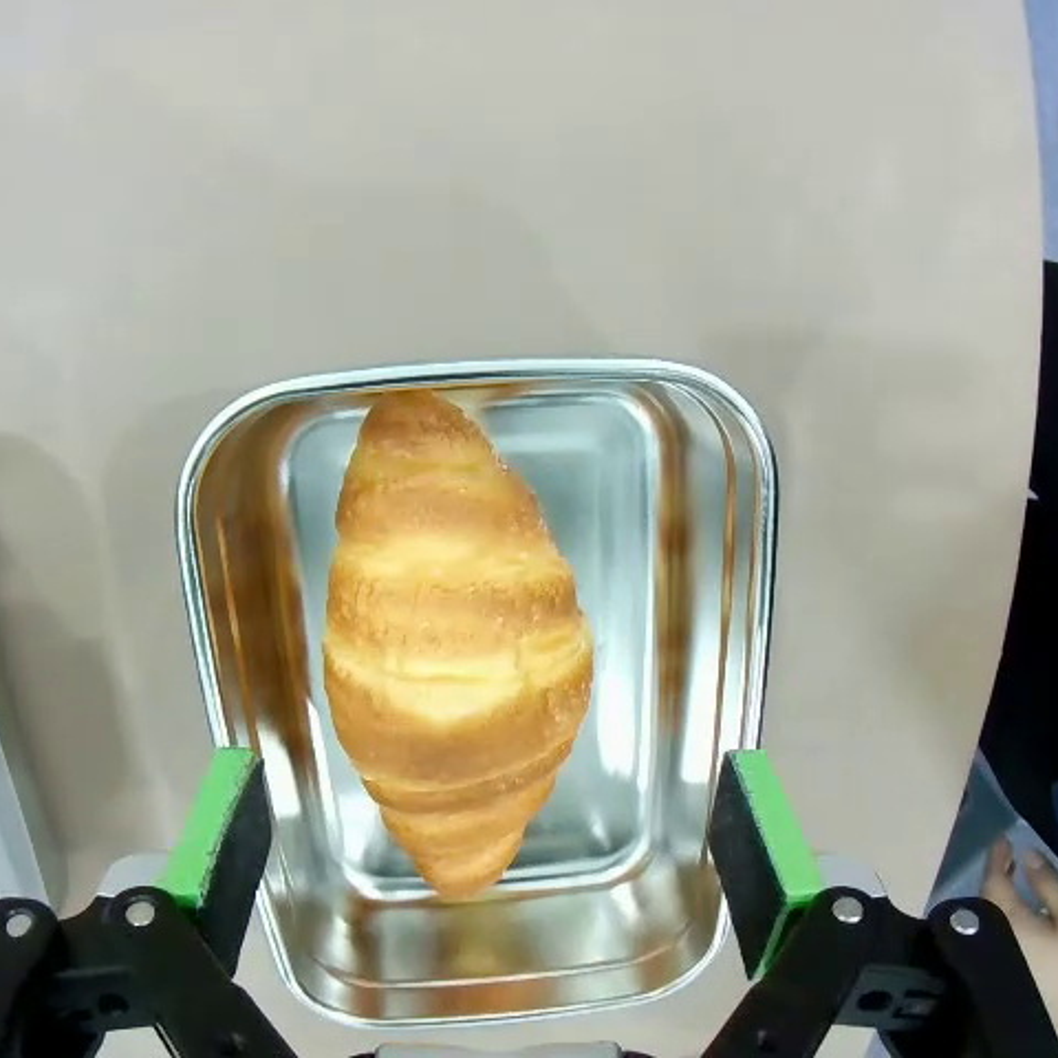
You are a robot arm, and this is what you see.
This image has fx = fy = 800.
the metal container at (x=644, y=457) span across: 12.8 centimetres
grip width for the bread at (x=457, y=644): 6.5 centimetres
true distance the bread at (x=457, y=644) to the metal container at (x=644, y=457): 7.4 centimetres
